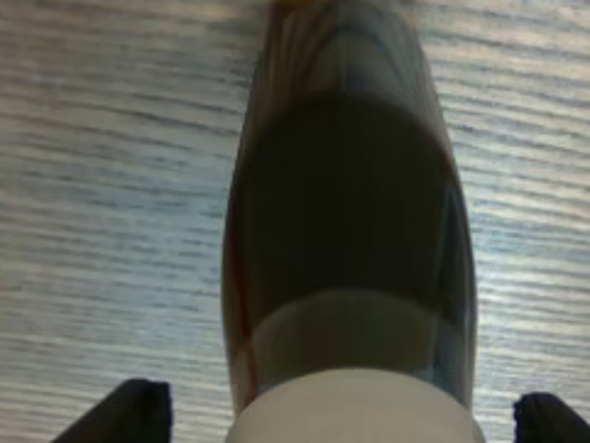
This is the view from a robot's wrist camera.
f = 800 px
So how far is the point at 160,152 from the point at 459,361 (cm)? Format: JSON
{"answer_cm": 9.8}
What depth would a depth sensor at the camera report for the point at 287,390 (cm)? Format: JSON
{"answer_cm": 7.6}
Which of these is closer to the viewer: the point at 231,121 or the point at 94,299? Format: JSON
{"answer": "point at 231,121"}
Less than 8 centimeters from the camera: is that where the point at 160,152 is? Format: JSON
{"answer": false}
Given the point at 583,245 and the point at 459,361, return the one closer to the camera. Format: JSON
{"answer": "point at 459,361"}
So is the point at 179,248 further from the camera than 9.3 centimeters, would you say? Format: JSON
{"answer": true}
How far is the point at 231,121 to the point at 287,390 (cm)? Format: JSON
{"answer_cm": 9.6}
